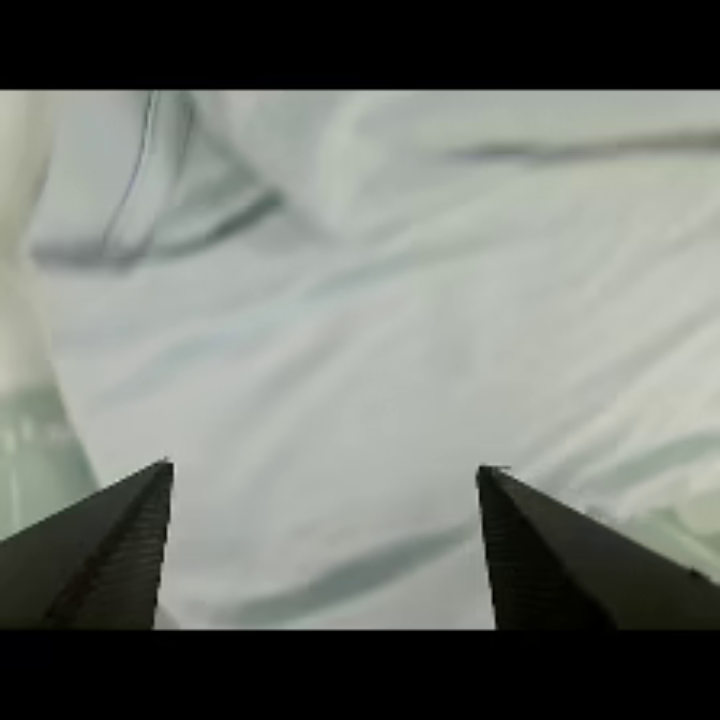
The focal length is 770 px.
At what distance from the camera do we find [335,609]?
36.0 centimetres

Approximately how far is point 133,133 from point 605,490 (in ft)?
0.999

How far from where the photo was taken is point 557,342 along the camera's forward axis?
31.6 cm

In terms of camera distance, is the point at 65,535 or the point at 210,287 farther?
the point at 210,287

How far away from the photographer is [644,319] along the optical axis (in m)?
0.332

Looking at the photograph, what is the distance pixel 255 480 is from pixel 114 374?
0.246ft

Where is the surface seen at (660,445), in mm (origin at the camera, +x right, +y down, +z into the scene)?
(167, 37, 397)

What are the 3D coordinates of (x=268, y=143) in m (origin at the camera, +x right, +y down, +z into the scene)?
(-0.019, -0.064, 0.213)

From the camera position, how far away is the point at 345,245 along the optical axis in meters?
0.245

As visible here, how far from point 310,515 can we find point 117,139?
0.171m

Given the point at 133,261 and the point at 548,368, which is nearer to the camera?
the point at 133,261

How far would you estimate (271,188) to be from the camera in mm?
222

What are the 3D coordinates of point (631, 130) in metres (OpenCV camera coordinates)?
(0.102, -0.084, 0.267)

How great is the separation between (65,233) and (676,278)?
246mm

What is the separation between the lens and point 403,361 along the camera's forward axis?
28.6 cm

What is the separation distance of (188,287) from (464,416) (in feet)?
0.452

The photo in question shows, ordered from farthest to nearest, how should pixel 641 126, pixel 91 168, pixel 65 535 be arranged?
pixel 641 126 → pixel 91 168 → pixel 65 535

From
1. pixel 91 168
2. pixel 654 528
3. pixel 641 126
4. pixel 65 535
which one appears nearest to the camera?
pixel 65 535

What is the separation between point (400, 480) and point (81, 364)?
5.77 inches

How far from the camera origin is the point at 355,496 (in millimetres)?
318

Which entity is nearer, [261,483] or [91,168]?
[91,168]

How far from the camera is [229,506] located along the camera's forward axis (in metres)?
0.291

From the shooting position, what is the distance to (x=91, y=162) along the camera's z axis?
19.8cm
